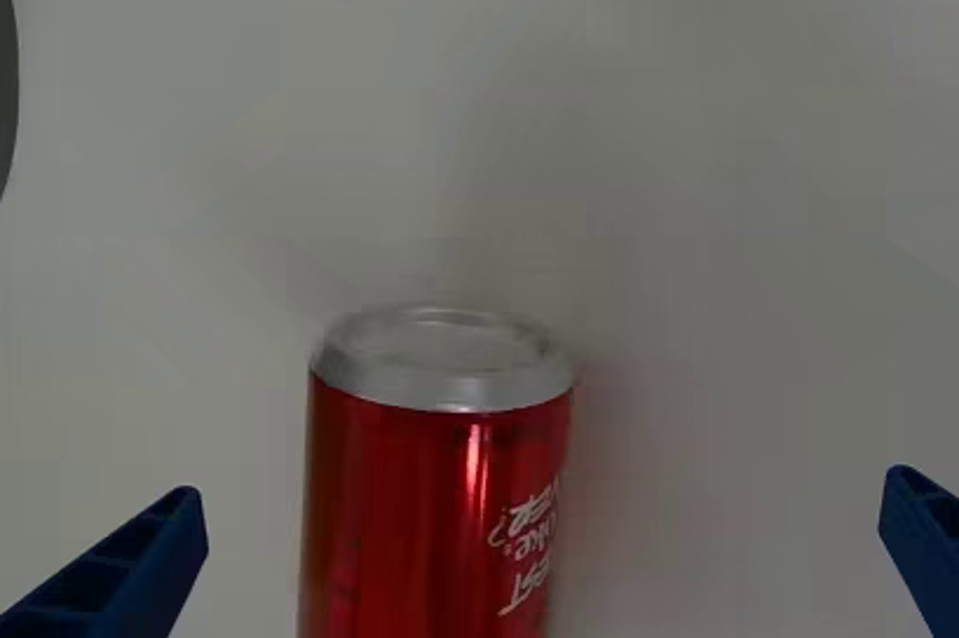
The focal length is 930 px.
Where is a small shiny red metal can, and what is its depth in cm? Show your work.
Location: (434, 589)
Edges: (300, 584), (548, 603)
Apparent size = sqrt((548 - 300)^2 + (603 - 584)^2) = 249 px
Real size: about 4.9 cm
Distance from the camera = focal length * real size / apparent size = 930 * 4.9 / 249 = 18.3 cm
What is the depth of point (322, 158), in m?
0.221
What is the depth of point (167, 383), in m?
0.254
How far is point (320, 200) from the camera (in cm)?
22.3
